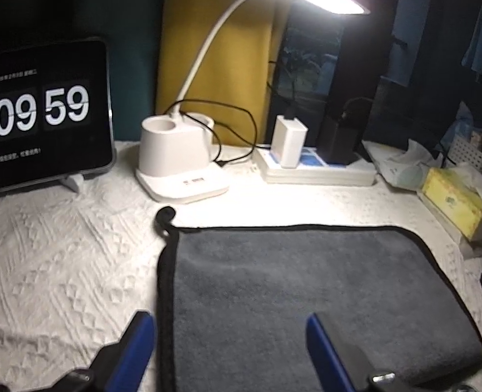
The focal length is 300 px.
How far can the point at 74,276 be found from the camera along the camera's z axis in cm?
21.8

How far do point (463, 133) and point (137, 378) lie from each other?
24.60 inches

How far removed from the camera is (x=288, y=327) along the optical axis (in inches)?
8.03

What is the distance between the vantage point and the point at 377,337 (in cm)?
20.0

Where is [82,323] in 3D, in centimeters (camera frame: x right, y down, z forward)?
(-11.7, 9.0, 18.4)

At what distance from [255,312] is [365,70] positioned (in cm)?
51.0

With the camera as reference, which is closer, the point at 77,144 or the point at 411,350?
the point at 411,350

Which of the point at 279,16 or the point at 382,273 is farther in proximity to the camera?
the point at 279,16

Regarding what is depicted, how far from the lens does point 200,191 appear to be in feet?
1.120

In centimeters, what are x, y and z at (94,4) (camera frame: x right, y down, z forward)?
(-17.8, -25.3, 29.3)

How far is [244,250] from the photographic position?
0.889ft

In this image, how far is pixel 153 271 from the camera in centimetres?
24.2

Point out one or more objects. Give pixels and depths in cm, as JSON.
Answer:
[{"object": "tablet clock", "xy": [20, 119], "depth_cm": 28.3}, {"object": "towel", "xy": [304, 303], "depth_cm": 22.6}, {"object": "lit desk lamp", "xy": [180, 161], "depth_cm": 35.5}]

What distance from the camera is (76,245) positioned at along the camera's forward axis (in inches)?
9.74

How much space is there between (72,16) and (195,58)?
0.183 m

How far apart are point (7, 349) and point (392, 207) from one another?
1.584 feet

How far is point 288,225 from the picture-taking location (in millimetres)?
314

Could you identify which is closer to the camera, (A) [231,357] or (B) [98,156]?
(A) [231,357]
